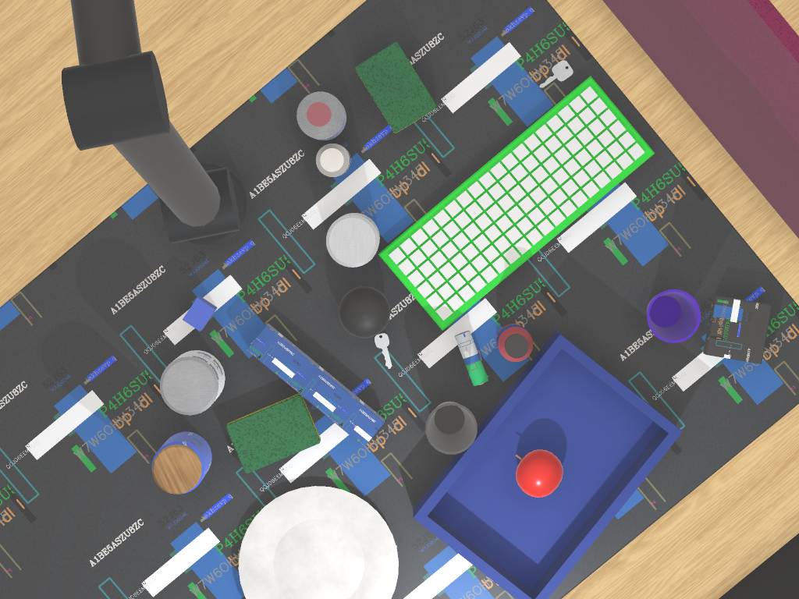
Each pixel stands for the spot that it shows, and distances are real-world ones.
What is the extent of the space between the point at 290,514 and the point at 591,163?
1.974 ft

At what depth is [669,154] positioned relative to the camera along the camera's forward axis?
2.87 metres

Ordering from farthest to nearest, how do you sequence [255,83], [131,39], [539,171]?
[255,83]
[539,171]
[131,39]

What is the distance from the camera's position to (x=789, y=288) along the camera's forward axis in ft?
11.99

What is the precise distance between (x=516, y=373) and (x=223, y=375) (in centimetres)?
38.2

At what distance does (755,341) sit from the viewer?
9.355 ft

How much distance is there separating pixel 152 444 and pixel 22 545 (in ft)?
0.71

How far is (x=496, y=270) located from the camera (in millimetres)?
2862

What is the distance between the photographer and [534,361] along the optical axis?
9.358ft

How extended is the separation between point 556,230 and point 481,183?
115mm

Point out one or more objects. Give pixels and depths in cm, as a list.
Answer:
- sponge (395, 87): 283.2 cm
- can (353, 239): 275.2 cm

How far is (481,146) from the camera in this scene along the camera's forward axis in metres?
2.87

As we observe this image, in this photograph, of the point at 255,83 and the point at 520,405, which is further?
the point at 255,83

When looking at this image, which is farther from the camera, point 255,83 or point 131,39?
point 255,83

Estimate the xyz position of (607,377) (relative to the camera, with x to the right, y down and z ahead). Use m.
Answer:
(0.264, 0.100, 2.809)

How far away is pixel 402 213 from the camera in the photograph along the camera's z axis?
2.87 m

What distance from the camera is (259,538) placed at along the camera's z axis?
9.464 feet

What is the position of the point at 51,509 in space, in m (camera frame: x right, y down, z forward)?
(-0.457, 0.276, 2.895)
